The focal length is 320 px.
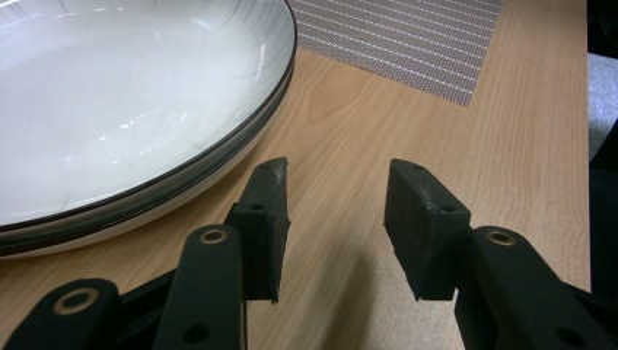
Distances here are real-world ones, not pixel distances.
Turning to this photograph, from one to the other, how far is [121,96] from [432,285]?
0.146 metres

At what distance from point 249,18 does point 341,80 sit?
0.058 meters

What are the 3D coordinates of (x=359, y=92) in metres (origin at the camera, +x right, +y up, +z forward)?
(0.028, 0.045, 0.171)

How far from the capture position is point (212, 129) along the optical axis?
12.9 cm

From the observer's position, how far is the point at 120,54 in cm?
15.9

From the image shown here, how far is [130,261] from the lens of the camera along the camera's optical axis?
110 mm

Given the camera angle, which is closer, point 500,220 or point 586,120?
point 500,220

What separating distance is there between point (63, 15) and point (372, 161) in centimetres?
18.2

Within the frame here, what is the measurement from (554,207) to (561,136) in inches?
1.93

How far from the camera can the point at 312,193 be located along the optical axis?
0.430 feet

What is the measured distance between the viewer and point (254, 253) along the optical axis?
0.235 feet

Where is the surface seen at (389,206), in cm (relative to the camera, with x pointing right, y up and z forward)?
(2.5, -1.0, 9.7)

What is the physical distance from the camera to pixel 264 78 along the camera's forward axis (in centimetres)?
13.8

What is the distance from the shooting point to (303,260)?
11.4cm

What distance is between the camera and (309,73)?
17.9 centimetres

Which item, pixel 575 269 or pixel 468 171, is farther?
pixel 468 171

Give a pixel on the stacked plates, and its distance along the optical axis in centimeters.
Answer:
(110,102), 14.0 centimeters

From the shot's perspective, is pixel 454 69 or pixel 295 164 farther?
pixel 454 69
